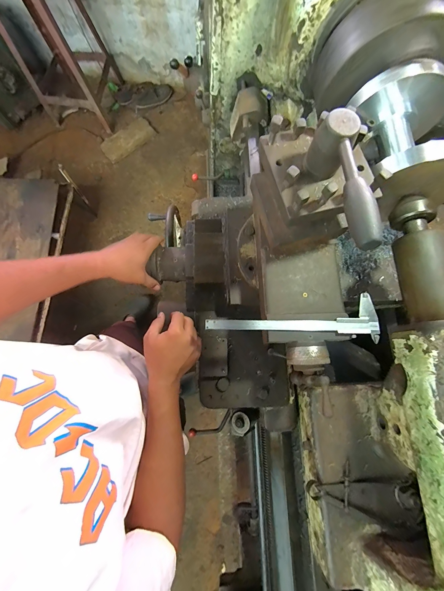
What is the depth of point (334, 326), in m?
0.41
